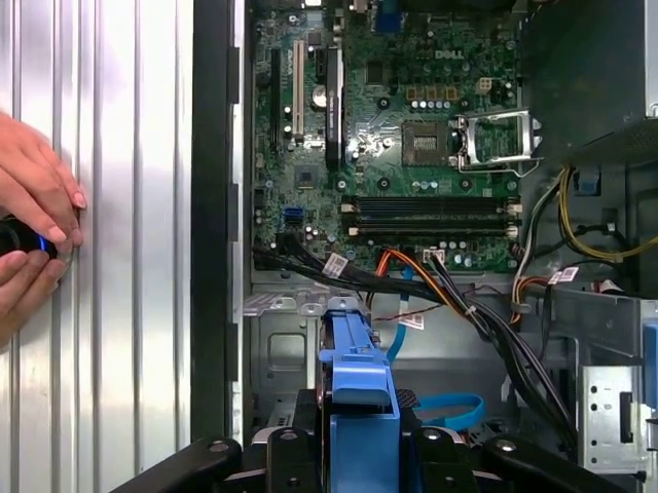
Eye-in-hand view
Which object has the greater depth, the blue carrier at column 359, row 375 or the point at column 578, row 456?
point at column 578, row 456
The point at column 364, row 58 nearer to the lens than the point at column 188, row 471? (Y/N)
N
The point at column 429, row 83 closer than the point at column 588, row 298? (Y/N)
N
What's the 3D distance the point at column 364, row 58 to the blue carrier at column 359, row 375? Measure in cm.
33.2
